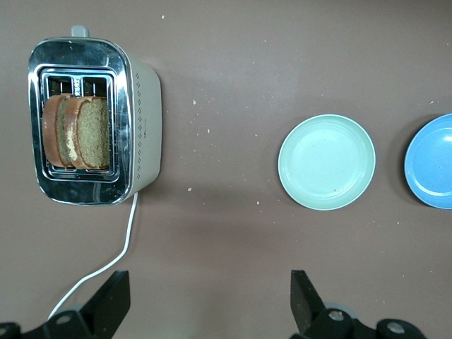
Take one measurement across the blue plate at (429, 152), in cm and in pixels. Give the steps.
Physical span ≈ 16.8 cm
Edge pixels: (428, 123), (428, 204)
Span in the image = 204 - 123 = 81 px
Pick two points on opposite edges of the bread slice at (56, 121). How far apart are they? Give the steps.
Physical span ≈ 9.8 cm
Edge pixels: (56, 95), (56, 165)
Span in the image = 165 - 95 = 70 px
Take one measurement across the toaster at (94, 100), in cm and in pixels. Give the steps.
Physical span ≈ 24.3 cm
Edge pixels: (94, 38), (94, 205)
Span in the image = 205 - 38 = 167 px
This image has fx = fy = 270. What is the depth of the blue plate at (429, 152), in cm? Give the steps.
Distance from the camera = focal length · physical span / span in the image = 270 · 16.8 / 81 = 56.0 cm
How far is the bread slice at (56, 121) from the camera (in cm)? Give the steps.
Distance from the camera = focal length · physical span / span in the image = 270 · 9.8 / 70 = 37.8 cm
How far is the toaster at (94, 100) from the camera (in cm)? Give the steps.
Distance from the camera = focal length · physical span / span in the image = 270 · 24.3 / 167 = 39.3 cm
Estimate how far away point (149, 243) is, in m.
0.619
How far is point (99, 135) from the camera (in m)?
0.399
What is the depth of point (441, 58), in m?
0.534
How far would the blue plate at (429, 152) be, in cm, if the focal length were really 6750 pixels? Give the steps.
Distance from the camera = focal length · physical span / span in the image = 6750 · 16.8 / 81 = 1400.0 cm
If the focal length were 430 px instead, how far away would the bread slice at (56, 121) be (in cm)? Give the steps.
Distance from the camera = focal length · physical span / span in the image = 430 · 9.8 / 70 = 60.2 cm
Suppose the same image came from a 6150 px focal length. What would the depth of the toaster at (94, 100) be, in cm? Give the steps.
Distance from the camera = focal length · physical span / span in the image = 6150 · 24.3 / 167 = 894.9 cm
